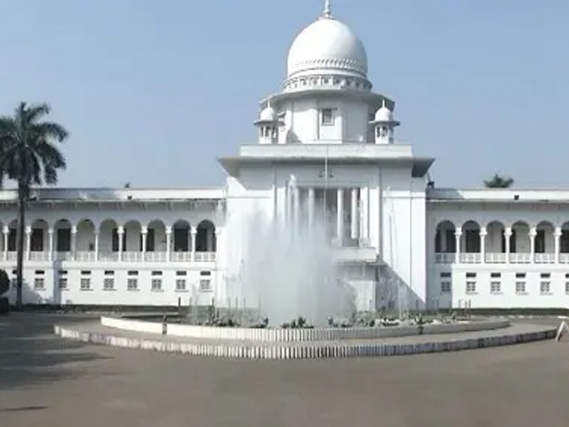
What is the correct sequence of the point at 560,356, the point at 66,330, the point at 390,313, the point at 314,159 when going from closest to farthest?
the point at 560,356, the point at 66,330, the point at 390,313, the point at 314,159

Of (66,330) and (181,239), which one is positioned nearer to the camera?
(66,330)

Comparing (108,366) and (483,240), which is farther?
(483,240)

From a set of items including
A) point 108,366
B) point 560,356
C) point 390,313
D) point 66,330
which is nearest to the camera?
point 108,366

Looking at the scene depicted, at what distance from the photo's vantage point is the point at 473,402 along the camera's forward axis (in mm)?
12824

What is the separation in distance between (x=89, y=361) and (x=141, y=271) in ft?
110

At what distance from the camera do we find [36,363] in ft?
60.3

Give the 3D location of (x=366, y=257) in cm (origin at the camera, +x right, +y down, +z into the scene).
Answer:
(455, 244, 4669)

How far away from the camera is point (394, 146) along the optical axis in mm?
49061

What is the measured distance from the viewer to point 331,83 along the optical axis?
5407cm

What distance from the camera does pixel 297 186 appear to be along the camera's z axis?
161 feet

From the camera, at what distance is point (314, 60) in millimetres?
54752

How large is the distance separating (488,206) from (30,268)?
2867cm

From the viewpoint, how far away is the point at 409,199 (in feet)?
163

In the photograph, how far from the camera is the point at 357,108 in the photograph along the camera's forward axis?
178ft

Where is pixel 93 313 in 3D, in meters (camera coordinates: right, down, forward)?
(-10.47, 5.49, 46.17)

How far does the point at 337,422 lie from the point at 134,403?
3239 millimetres

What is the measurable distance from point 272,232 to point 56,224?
2751cm

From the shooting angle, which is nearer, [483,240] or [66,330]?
[66,330]

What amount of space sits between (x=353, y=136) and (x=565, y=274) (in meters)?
15.6

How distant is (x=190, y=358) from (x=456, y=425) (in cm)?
954

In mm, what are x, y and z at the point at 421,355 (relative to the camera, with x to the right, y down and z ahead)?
(3372, 3493, 20558)

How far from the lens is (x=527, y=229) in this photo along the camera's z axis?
5253 cm
